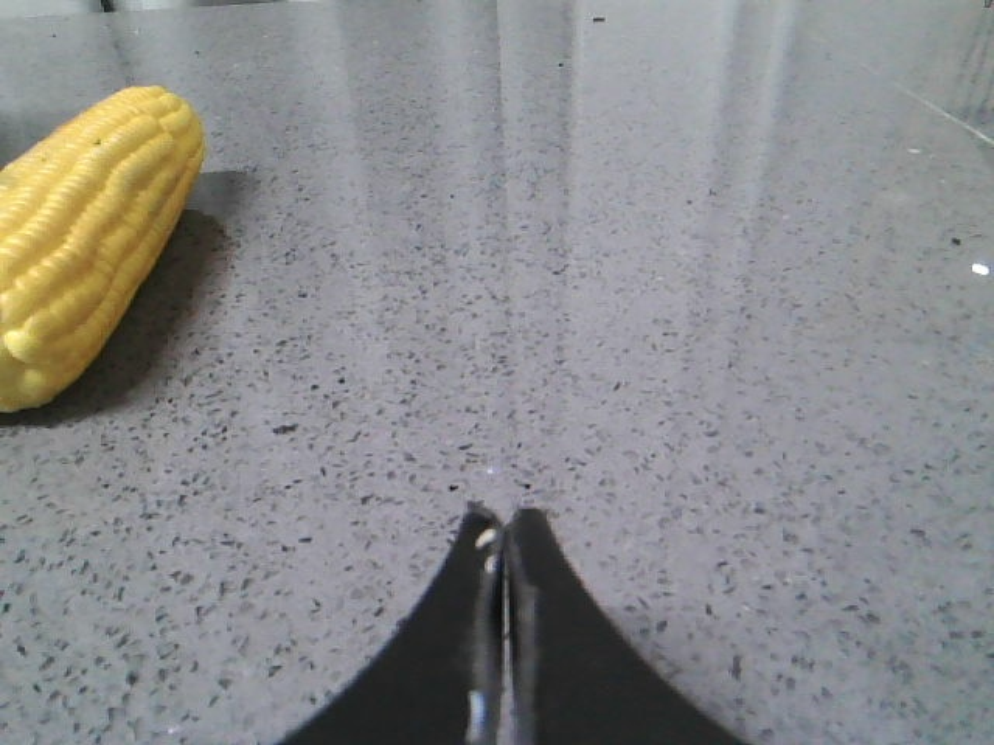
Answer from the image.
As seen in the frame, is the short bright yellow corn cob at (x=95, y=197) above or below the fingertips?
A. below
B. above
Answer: B
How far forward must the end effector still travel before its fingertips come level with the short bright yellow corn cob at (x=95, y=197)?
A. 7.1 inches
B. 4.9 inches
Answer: B
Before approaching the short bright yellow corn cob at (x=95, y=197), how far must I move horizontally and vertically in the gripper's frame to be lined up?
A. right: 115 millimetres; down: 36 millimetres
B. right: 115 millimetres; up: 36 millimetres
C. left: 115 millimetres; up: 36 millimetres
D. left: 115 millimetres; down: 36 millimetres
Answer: C
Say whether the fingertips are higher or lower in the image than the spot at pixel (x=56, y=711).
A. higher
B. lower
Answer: A
